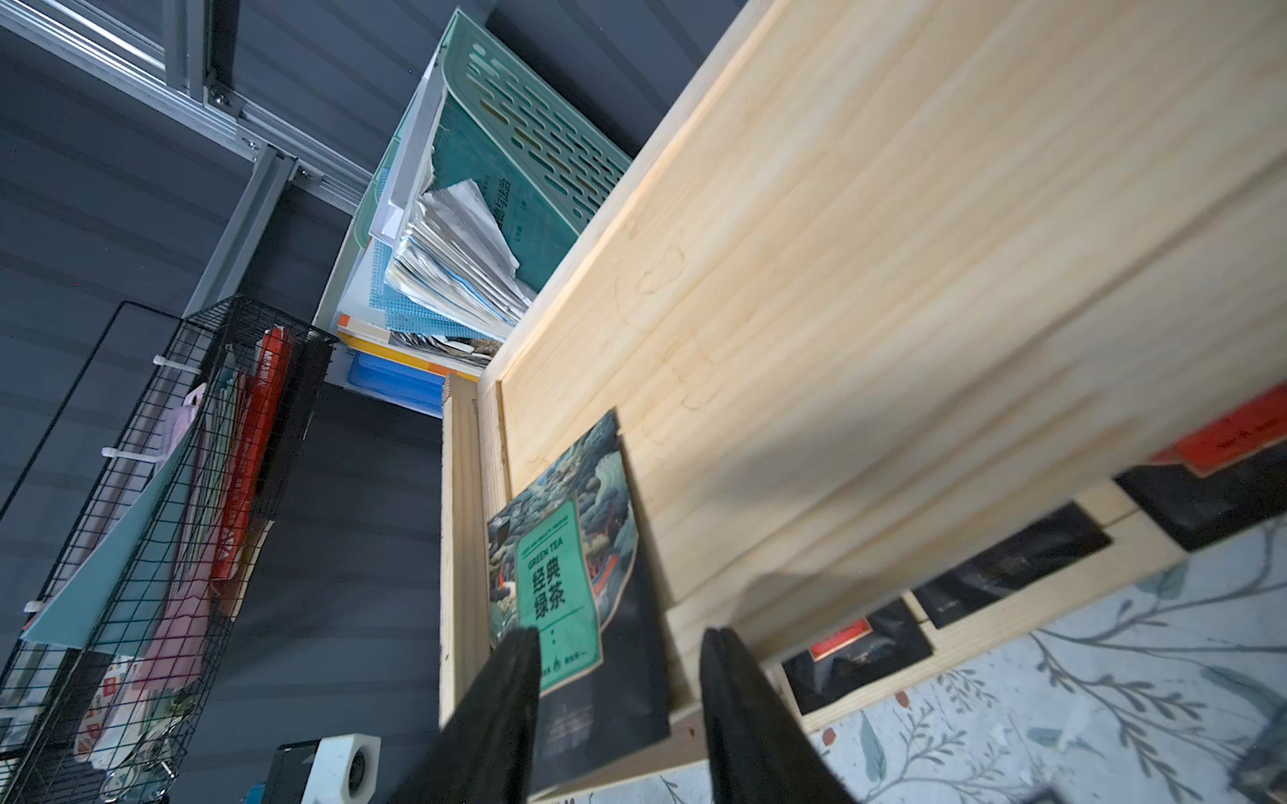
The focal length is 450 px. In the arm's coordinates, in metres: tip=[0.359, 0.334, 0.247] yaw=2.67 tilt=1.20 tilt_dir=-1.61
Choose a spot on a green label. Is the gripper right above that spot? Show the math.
Green label: pixel (562, 557)
Spot straight below the gripper: (687, 655)
Error right in the image ≈ -0.048 m
Error up in the image ≈ 0.027 m
Image right, in the arm's axes = (cos(yaw), sin(yaw)) = (cos(2.67), sin(2.67)) = (-0.891, 0.454)
Image up, in the arm's axes = (-sin(yaw), cos(yaw)) = (-0.454, -0.891)
Move = error right × image right + error up × image up = -0.048 × (-0.891, 0.454) + 0.027 × (-0.454, -0.891) = (0.031, -0.046) m
Goal = tip + move = (0.359, 0.334) + (0.031, -0.046) = (0.390, 0.288) m
Length of the move = √(0.031² + (-0.046)²) = 0.055 m
Lined up (within 0.02 m)? 0.055 ≥ 0.02, so no
